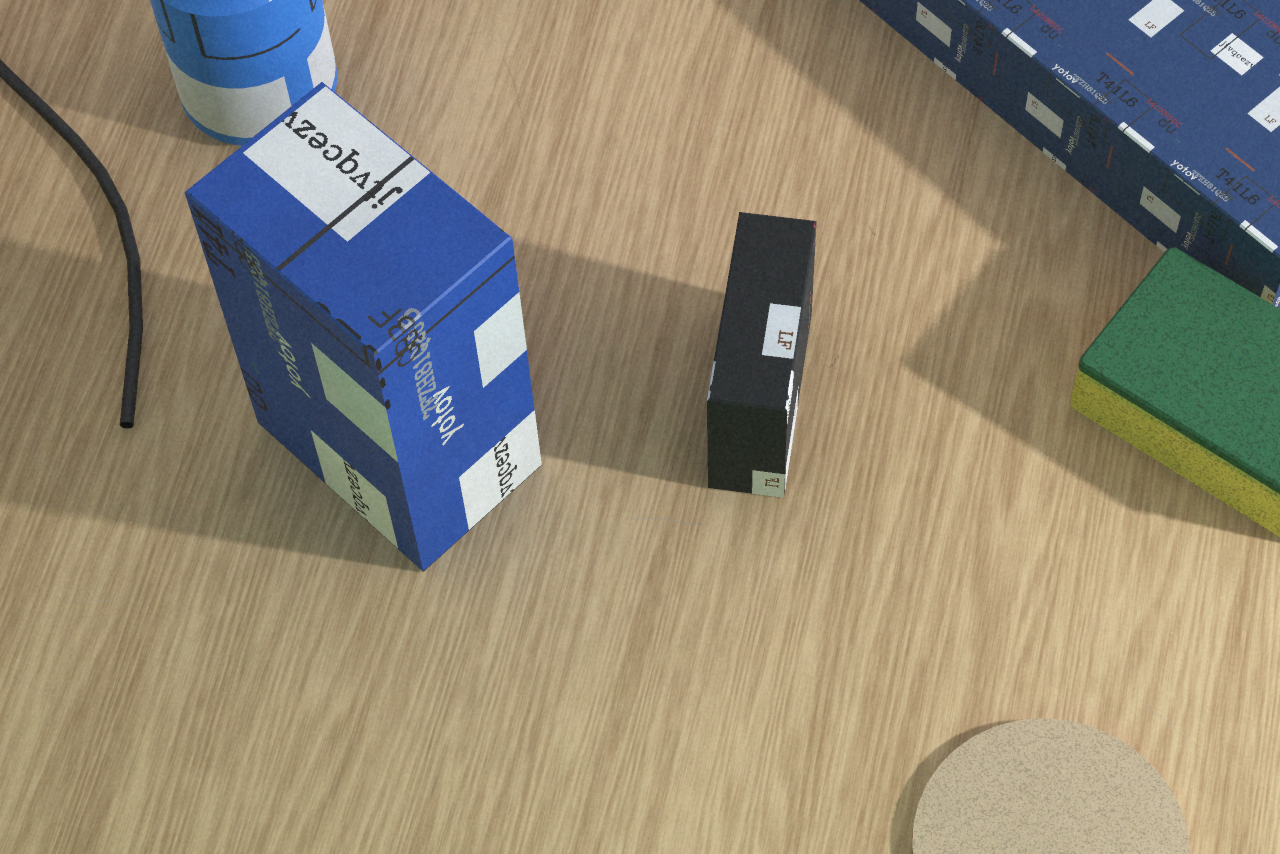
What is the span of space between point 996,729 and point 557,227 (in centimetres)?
27.2

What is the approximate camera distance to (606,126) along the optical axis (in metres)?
1.079

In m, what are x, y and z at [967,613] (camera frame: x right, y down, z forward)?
(0.120, 0.068, 0.968)

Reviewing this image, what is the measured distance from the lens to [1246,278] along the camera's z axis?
1.005 m

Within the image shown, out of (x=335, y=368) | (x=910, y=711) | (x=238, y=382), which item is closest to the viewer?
(x=335, y=368)

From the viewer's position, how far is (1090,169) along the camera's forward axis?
1045mm

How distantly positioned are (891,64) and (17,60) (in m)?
0.364

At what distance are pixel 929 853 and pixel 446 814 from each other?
17.1cm

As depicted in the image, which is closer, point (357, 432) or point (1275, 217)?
point (357, 432)

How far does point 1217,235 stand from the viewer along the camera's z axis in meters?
1.002

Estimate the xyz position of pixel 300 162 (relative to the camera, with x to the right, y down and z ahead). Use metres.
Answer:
(-0.113, -0.088, 0.881)

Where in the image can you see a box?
(760, 354)

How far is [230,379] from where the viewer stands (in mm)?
1026

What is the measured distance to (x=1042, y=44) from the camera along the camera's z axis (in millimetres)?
1029

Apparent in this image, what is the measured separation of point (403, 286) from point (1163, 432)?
0.299 metres

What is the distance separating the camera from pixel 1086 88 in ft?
3.341

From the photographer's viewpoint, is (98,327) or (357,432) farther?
(98,327)

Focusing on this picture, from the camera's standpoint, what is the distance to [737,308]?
3.134 ft
